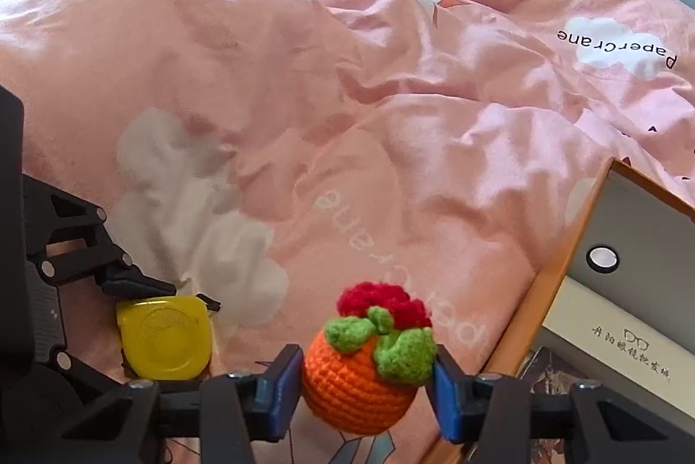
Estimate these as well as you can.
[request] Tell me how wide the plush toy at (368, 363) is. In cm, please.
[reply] 3.3 centimetres
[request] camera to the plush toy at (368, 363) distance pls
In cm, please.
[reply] 12.6 centimetres
